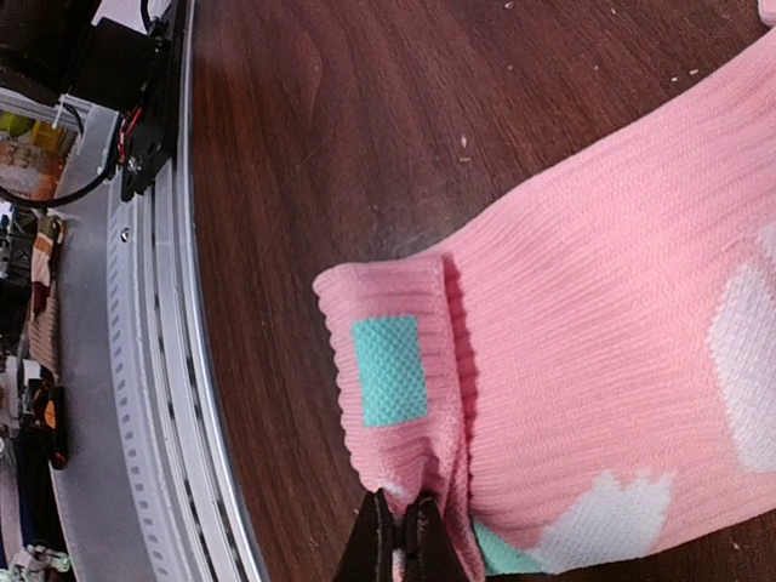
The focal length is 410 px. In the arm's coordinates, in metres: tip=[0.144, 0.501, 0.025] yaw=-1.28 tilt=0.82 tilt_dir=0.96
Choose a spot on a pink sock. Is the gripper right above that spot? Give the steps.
Pink sock: at (559, 370)
Going straight down, the gripper lands at: (424, 496)
Error right in the picture ≈ 0.038 m
Error up in the picture ≈ 0.033 m
Picture right, in the arm's axes = (cos(yaw), sin(yaw)) = (cos(-1.28), sin(-1.28)) = (0.287, -0.958)
Picture up, in the arm's axes = (-sin(yaw), cos(yaw)) = (0.958, 0.287)
Move = error right × picture right + error up × picture up = 0.038 × (0.287, -0.958) + 0.033 × (0.958, 0.287) = (0.043, -0.027) m
Target = tip + move = (0.144, 0.501) + (0.043, -0.027) = (0.187, 0.474) m
Length of the move = √(0.043² + (-0.027)²) = 0.051 m
Lined up (within 0.02 m)? 0.051 ≥ 0.02, so no
